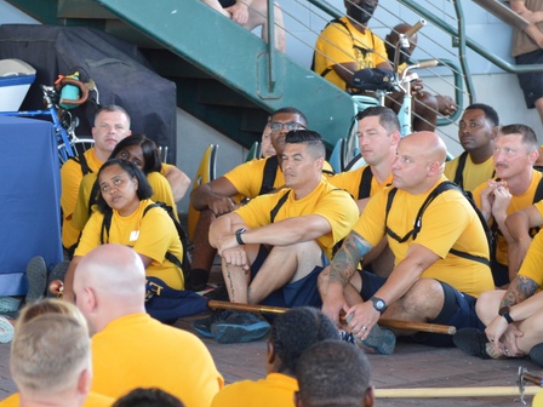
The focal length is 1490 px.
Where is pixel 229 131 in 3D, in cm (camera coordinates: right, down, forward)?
(-35, -60, 1242)

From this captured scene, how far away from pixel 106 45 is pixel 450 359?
176 inches

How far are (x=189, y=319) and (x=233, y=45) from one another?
9.56 feet

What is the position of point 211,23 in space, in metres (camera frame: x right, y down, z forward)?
(-0.44, -1.33, 10.95)

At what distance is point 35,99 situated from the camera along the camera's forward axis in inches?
435

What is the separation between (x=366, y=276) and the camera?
846cm

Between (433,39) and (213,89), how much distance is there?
8.14ft

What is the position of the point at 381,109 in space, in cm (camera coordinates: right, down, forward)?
(65, -56, 890)

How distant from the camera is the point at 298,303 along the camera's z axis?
8.69 metres

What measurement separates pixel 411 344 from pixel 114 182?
192cm

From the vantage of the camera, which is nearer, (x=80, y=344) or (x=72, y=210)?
(x=80, y=344)

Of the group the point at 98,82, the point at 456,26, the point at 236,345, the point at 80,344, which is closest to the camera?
the point at 80,344

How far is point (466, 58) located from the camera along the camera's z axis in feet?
40.8

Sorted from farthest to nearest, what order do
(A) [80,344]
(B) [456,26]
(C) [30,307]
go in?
(B) [456,26] > (C) [30,307] > (A) [80,344]

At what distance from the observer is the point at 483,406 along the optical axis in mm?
6888

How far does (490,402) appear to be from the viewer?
22.8 ft

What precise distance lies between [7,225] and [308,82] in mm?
3170

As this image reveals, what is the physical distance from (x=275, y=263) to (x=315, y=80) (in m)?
2.92

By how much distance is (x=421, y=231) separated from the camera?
26.8 feet

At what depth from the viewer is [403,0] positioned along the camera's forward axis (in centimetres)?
1139

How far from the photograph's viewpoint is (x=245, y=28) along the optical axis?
1124cm

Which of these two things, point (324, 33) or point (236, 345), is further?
point (324, 33)
